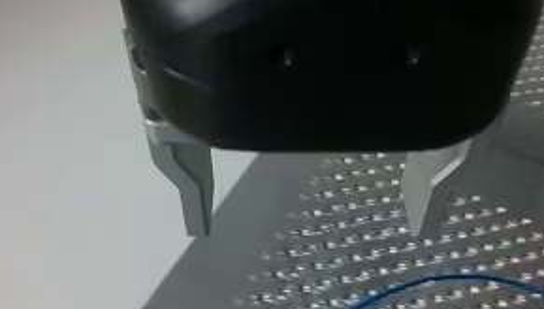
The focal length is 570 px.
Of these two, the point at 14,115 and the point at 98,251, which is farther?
the point at 14,115

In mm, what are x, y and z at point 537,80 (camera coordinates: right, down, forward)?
(249, -69, 548)

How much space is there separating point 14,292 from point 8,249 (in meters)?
0.03

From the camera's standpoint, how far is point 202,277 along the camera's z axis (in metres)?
0.37

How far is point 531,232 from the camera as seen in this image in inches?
16.83

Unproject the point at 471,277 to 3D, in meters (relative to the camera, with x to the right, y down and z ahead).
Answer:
(0.137, 0.085, 0.390)

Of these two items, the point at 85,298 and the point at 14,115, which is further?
the point at 14,115

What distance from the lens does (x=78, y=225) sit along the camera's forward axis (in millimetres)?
383

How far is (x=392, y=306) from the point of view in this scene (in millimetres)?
372

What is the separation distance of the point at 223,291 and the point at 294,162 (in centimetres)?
12.4

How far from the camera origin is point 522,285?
0.40 metres

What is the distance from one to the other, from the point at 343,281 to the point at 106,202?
173mm

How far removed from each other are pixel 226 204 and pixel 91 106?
0.467 feet

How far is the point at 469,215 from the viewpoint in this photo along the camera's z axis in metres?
0.43

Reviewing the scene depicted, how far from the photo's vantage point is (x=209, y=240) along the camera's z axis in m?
0.39

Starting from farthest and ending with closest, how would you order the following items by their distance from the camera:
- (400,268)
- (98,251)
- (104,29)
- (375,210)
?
(104,29) → (375,210) → (400,268) → (98,251)

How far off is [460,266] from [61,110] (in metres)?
0.32

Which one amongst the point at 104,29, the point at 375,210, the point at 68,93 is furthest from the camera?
the point at 104,29

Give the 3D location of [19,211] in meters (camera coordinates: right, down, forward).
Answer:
(-0.170, 0.039, 0.384)

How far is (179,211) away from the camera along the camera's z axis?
0.40 metres

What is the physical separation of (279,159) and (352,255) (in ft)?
0.32

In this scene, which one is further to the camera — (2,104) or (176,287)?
(2,104)

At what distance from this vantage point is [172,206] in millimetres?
403
